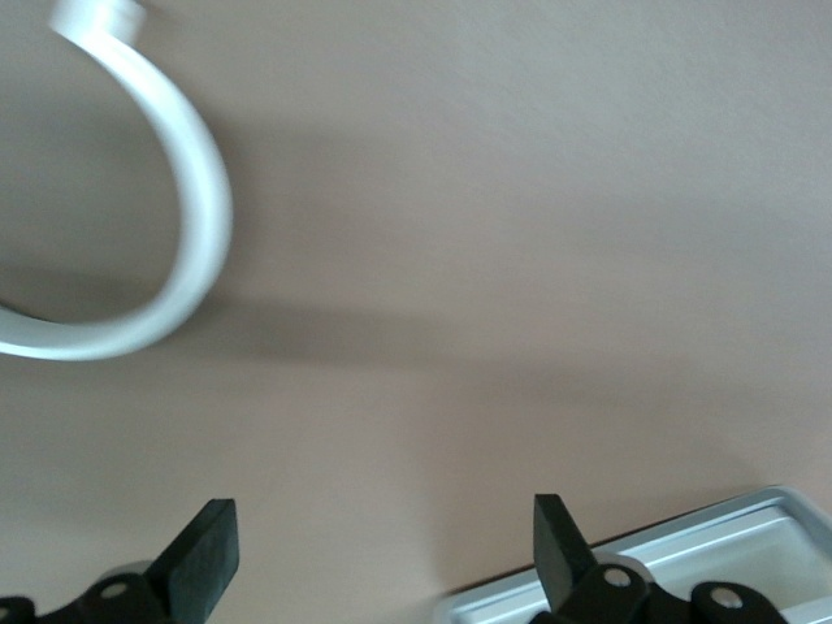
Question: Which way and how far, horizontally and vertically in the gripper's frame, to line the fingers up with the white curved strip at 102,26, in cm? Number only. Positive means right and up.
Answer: (-12, 18)

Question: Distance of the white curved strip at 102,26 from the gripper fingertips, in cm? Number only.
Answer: 22

